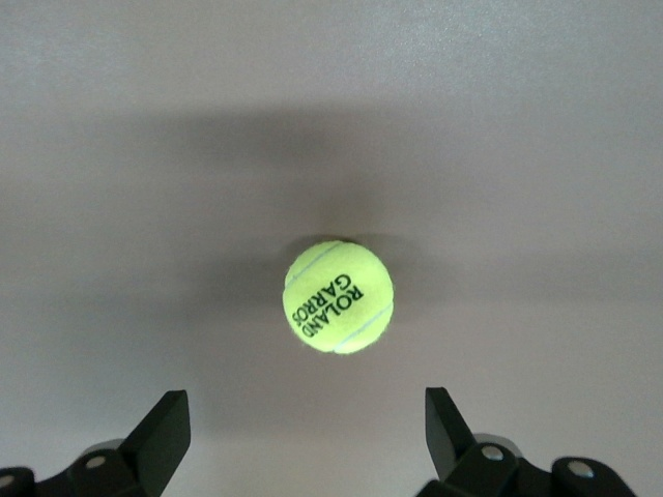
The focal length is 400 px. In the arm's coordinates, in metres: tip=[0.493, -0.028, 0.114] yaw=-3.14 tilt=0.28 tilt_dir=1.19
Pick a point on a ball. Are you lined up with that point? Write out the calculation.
Ball: pixel (338, 296)
Where the gripper would land: (325, 315)
Offset right in the picture ≈ 0.007 m
Offset up in the picture ≈ 0.010 m
Picture right, in the arm's axes = (cos(yaw), sin(yaw)) = (cos(-3.14), sin(-3.14)) = (-1.000, -0.002)
Picture up, in the arm's axes = (-sin(yaw), cos(yaw)) = (0.002, -1.000)
Move = offset right × picture right + offset up × picture up = 0.007 × (-1.000, -0.002) + 0.010 × (0.002, -1.000) = (-0.007, -0.010) m
New position = tip + move = (0.493, -0.028) + (-0.007, -0.010) = (0.486, -0.038) m
Length of the move = √((-0.007)² + (-0.010)²) = 0.012 m
Lined up (within 0.02 m)? 0.012 < 0.02, so yes
